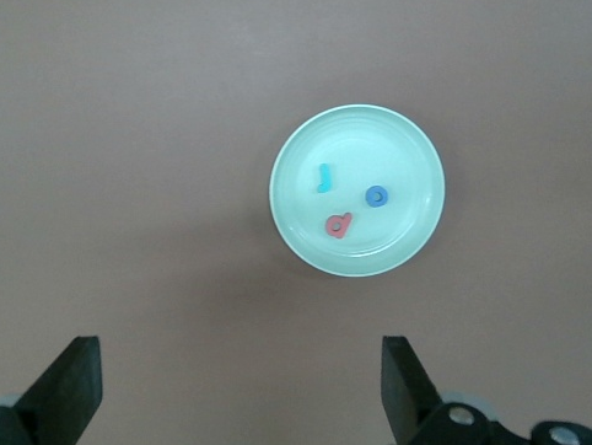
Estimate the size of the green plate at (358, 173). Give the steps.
Physical span ~ 19.8 cm
Edges: (269, 190), (444, 190)
Span in pixels = 444 - 269 = 175 px
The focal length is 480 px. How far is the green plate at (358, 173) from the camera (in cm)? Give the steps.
Depth = focal length * physical span / span in pixels = 480 * 19.8 / 175 = 54.3 cm
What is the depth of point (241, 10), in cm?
53.7
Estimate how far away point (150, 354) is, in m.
0.581
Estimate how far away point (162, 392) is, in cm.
58.7
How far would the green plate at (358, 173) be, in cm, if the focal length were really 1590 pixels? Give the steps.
Depth = focal length * physical span / span in pixels = 1590 * 19.8 / 175 = 179.9 cm
